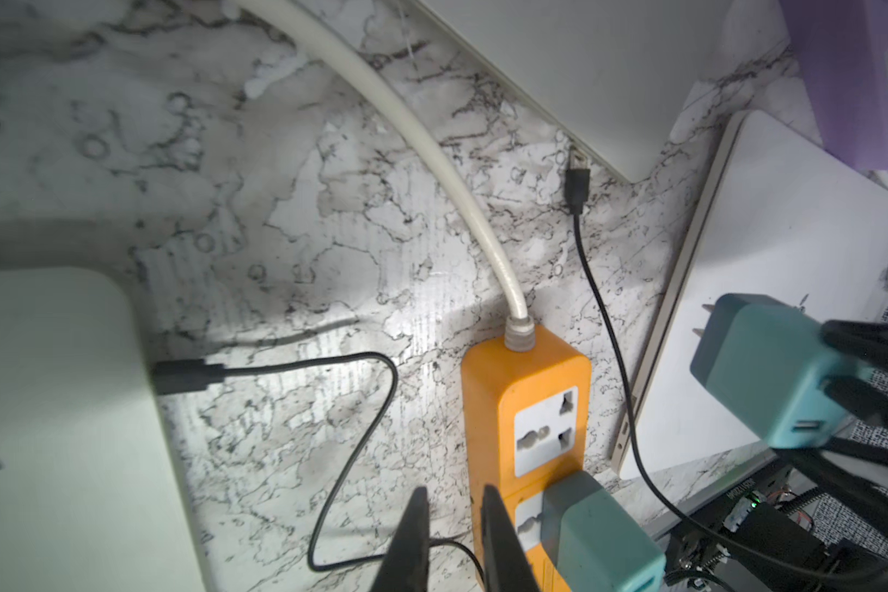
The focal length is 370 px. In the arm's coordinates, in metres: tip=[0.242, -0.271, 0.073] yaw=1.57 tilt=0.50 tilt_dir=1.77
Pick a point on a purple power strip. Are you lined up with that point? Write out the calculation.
Purple power strip: pixel (858, 11)
Spot straight below the gripper: (383, 395)
Offset right in the picture ≈ 0.230 m
Offset up in the picture ≈ 0.134 m
Picture right, in the arm's axes = (cos(yaw), sin(yaw)) = (cos(1.57), sin(1.57)) = (0.001, 1.000)
Picture up, in the arm's axes = (-sin(yaw), cos(yaw)) = (-1.000, 0.001)
Move = offset right × picture right + offset up × picture up = 0.230 × (0.001, 1.000) + 0.134 × (-1.000, 0.001) = (-0.134, 0.230) m
Goal = tip + move = (0.242, -0.271) + (-0.134, 0.230) = (0.108, -0.041) m
Length of the move = √((-0.134)² + 0.230²) = 0.266 m
Lined up (within 0.02 m)? 0.266 ≥ 0.02, so no
